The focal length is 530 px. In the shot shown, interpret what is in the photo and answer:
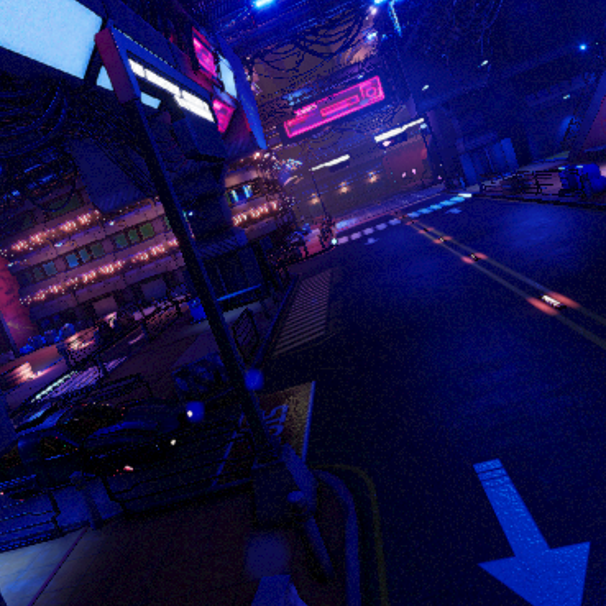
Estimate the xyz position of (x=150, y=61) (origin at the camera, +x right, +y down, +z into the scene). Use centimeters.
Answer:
(-244, -383, 790)

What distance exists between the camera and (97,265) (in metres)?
44.3

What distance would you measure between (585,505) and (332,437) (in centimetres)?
451

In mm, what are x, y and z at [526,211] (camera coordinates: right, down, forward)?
(10361, -4435, 25967)

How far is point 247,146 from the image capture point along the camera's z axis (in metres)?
26.5

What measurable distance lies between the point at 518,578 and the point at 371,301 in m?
13.9

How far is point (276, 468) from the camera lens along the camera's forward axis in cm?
762

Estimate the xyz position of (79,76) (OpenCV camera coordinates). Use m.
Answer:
(-4.99, -5.05, 10.96)

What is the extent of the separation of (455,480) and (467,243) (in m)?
17.1

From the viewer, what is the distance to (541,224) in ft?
72.1

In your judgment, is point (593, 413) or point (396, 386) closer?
point (593, 413)

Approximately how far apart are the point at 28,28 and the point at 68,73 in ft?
5.48

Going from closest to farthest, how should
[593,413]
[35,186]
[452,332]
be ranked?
[593,413], [452,332], [35,186]

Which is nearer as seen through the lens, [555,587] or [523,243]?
[555,587]

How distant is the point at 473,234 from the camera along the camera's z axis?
2501cm

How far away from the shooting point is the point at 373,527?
7266 mm

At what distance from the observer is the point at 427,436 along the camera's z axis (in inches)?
358

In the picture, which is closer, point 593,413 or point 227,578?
point 227,578

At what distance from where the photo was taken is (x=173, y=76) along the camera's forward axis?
29.7 feet

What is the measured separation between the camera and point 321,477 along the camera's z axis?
853 centimetres

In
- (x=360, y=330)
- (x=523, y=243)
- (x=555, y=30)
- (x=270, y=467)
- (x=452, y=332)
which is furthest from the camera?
(x=555, y=30)

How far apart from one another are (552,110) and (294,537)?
45330 millimetres

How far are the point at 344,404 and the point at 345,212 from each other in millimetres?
66167
